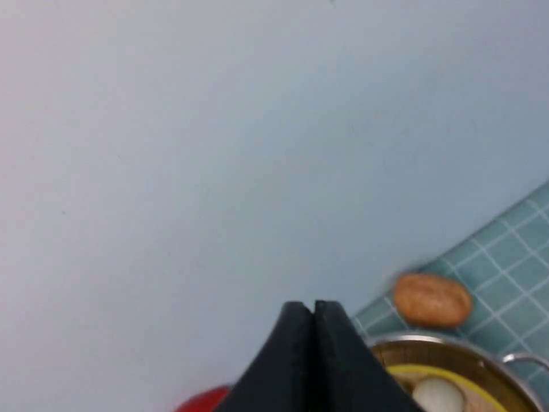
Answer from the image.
Where along the depth axis is the spot at pixel x=497, y=315, counting from the camera? Round it.

Roughly 23 in

How far does the camera sit from the spot at pixel x=133, y=44? Round it.

Roughly 12 in

Quick one: the spot at pixel x=174, y=66 nearer the lens than the spot at pixel x=139, y=328?

Yes

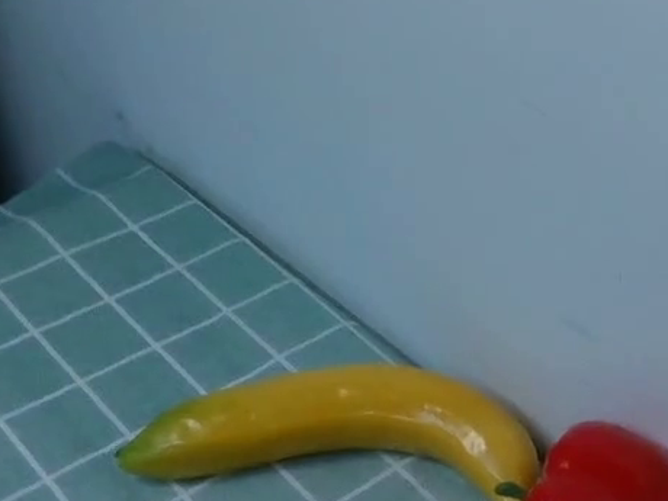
Where along the depth axis is the spot at pixel x=209, y=347, counting from the camera? Round it.

Roughly 30 in

How far does the camera sit from the spot at pixel x=249, y=317? Round it.

Roughly 30 in

Quick one: the spot at pixel x=597, y=209 nearer the lens than the spot at pixel x=475, y=384?

Yes

